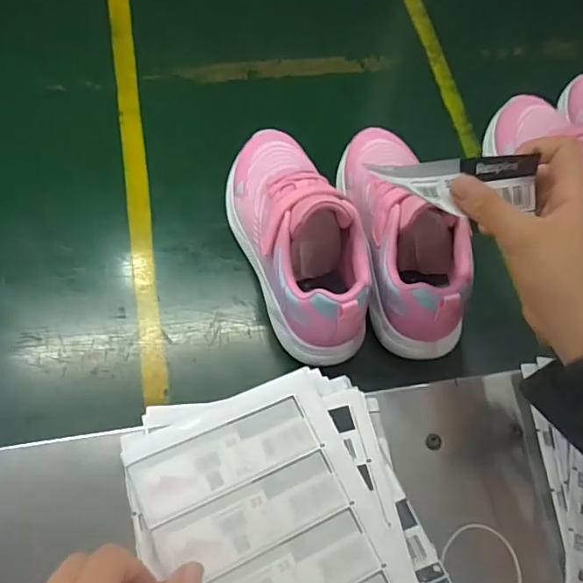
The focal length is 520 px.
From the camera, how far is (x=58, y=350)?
0.422 m

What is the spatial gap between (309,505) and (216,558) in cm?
6.9

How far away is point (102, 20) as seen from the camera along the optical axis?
602mm

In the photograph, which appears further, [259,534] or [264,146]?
[264,146]

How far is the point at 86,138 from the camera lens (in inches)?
20.65

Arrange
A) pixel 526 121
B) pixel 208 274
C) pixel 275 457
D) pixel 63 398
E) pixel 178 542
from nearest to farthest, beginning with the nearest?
1. pixel 178 542
2. pixel 275 457
3. pixel 63 398
4. pixel 208 274
5. pixel 526 121

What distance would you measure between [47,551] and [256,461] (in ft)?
0.532

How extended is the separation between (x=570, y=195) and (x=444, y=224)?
4.12 inches

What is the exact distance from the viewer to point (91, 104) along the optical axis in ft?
1.790

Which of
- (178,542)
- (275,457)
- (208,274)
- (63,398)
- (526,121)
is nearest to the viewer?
(178,542)

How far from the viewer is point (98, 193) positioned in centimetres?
49.5

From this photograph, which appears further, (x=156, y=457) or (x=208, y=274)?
(x=208, y=274)

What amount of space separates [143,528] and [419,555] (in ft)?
0.599

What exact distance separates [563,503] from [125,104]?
1.773 feet

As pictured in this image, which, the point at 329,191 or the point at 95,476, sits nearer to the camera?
the point at 95,476

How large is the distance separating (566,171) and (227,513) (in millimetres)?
307

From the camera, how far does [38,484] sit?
361 mm

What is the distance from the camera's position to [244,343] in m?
0.440

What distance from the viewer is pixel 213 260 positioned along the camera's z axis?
47.1 cm

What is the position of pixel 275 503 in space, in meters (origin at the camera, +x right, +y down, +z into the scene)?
(-0.011, 0.142, 0.337)

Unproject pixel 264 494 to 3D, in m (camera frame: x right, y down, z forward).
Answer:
(-0.018, 0.137, 0.339)

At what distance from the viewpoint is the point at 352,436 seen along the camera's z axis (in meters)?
0.367

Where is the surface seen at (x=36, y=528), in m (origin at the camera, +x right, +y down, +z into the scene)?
(-0.182, 0.169, 0.353)
